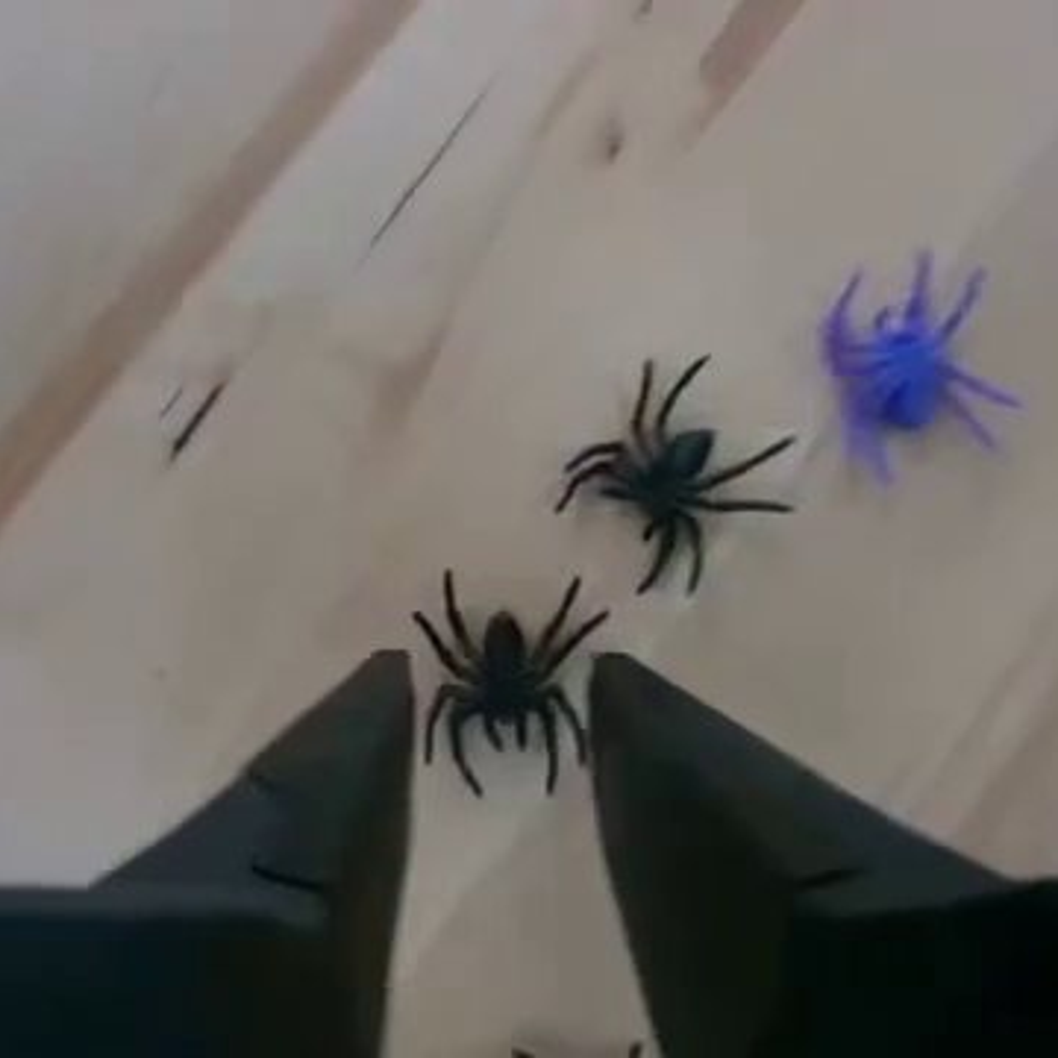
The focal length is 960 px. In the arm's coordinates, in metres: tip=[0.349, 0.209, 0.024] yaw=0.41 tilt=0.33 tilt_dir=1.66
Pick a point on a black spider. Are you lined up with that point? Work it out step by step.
Black spider: pixel (504, 674)
Spot straight below the gripper: (469, 658)
Error right in the image ≈ 0.005 m
Error up in the image ≈ -0.002 m
Image right, in the arm's axes = (cos(yaw), sin(yaw)) = (cos(0.41), sin(0.41)) = (0.917, 0.399)
Image up, in the arm's axes = (-sin(yaw), cos(yaw)) = (-0.399, 0.917)
Move = error right × image right + error up × image up = 0.005 × (0.917, 0.399) + (-0.002) × (-0.399, 0.917) = (0.005, 0.000) m
New position = tip + move = (0.349, 0.209) + (0.005, 0.000) = (0.354, 0.209) m
Length of the move = √(0.005² + 0.000²) = 0.005 m
Lined up (within 0.02 m)? 0.005 < 0.02, so yes
